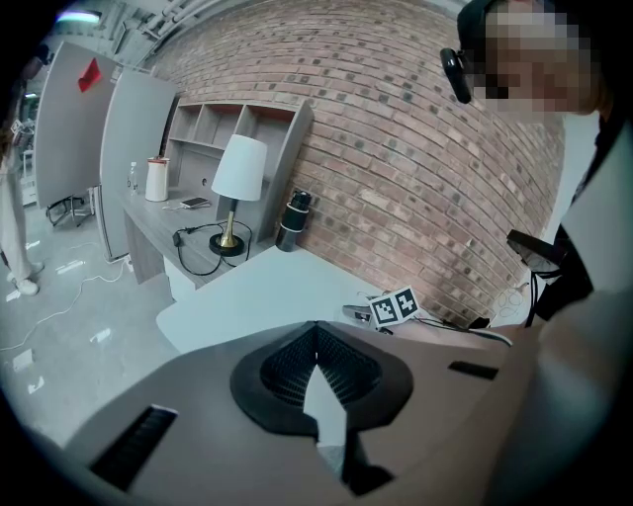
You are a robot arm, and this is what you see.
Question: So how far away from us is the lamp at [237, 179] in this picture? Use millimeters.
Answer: 369

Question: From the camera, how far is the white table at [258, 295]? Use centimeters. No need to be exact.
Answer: 38

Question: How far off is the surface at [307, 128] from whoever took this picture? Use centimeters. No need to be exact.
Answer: 53

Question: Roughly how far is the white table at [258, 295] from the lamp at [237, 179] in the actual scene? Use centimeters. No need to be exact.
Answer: 33

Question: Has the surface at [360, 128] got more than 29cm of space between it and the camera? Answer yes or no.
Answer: Yes

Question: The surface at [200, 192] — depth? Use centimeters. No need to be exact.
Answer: 78

